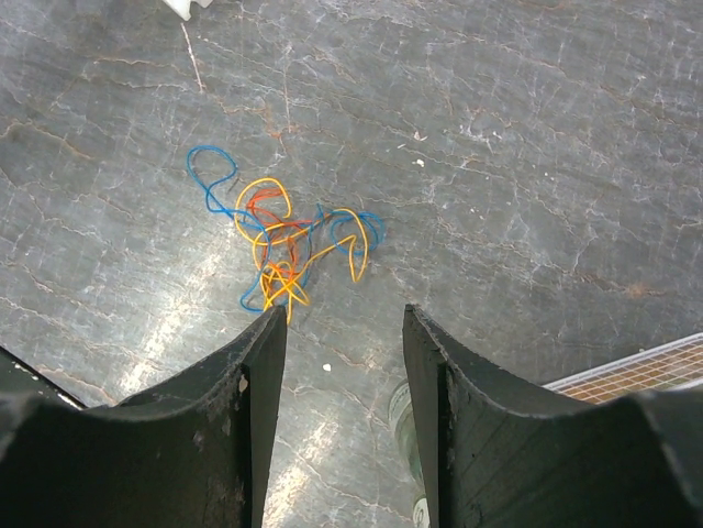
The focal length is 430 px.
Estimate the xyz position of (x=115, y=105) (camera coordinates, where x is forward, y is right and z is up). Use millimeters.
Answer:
(390, -214, 146)

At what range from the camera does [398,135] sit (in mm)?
393

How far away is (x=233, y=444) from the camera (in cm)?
8.0

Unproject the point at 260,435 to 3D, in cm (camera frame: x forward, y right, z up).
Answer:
(10.5, -2.2, -4.2)

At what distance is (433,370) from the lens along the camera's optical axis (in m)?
0.097

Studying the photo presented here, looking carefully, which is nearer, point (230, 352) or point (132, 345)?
point (230, 352)

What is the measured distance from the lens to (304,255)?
0.387 metres

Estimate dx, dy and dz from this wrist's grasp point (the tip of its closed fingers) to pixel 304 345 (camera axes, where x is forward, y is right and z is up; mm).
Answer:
(234, -38, -54)

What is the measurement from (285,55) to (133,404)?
0.390 metres

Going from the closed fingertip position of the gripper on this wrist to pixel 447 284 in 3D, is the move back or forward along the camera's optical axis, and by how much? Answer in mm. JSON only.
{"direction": "forward", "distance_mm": 239}

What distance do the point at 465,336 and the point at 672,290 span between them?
19.8cm

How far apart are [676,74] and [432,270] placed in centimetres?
29.8

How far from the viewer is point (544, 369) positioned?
386 millimetres

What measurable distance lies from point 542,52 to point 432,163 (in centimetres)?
15.0

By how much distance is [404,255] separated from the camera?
38.8 cm

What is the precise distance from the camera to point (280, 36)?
39.5 centimetres

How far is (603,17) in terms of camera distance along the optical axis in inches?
15.84

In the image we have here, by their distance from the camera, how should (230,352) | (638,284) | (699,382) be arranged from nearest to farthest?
1. (230,352)
2. (699,382)
3. (638,284)

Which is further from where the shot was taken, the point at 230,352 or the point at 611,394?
the point at 611,394

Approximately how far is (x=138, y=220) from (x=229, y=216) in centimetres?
8.2

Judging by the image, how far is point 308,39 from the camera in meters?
0.396

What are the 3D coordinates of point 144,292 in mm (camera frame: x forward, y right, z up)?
(383, -184, -24)

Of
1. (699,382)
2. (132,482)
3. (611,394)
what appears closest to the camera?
(132,482)

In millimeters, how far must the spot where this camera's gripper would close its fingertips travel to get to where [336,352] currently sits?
242

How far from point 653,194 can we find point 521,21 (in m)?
0.203

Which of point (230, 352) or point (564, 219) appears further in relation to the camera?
point (564, 219)

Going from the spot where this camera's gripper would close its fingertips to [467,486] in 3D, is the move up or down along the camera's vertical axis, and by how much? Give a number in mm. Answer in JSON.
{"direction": "down", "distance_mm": 20}
